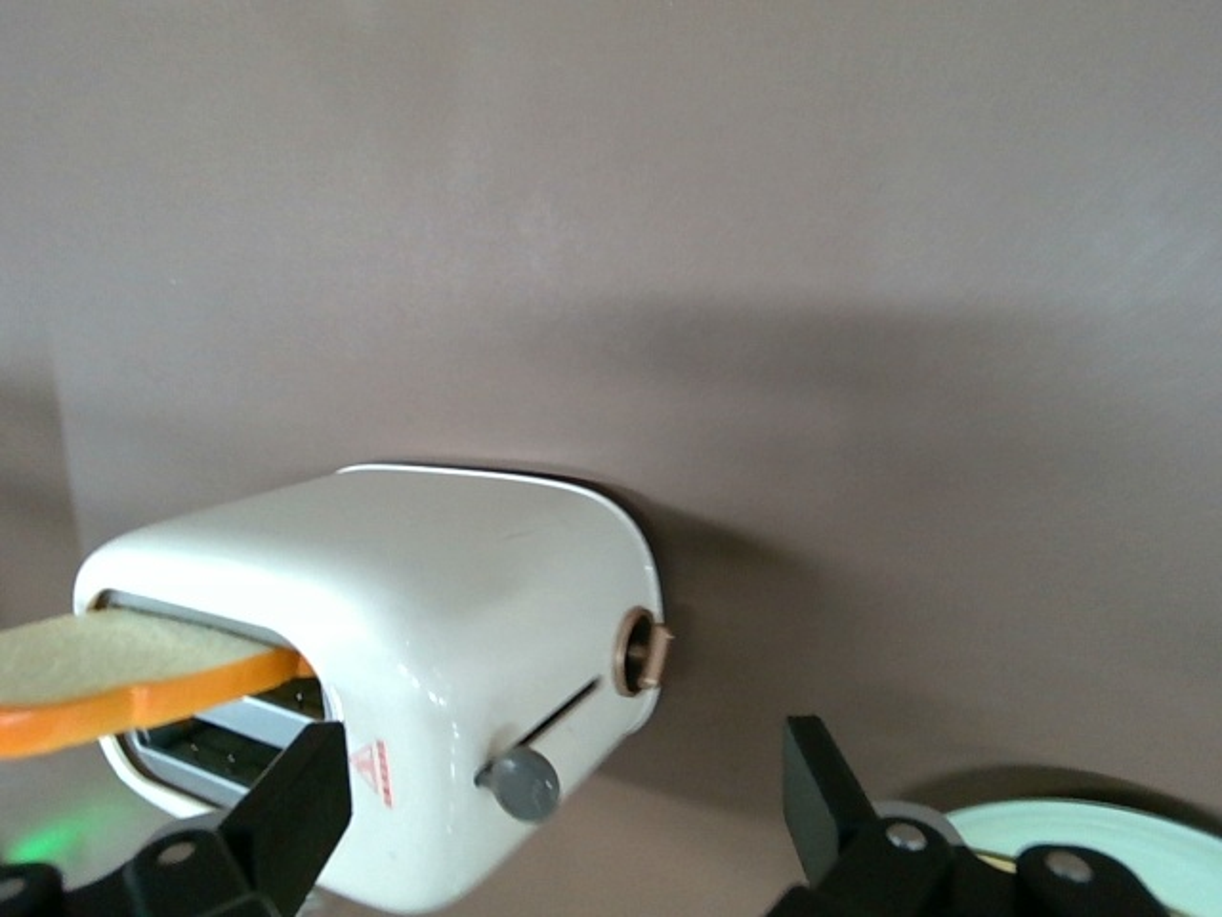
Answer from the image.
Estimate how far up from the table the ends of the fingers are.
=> 0.199 m
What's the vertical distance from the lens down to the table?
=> 0.320 m
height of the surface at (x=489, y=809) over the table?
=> 0.147 m
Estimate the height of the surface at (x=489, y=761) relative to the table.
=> 0.145 m
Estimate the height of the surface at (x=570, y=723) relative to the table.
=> 0.095 m
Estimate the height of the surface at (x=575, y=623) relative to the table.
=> 0.084 m
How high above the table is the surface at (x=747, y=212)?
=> 0.000 m
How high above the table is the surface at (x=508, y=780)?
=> 0.148 m
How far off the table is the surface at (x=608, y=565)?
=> 0.047 m
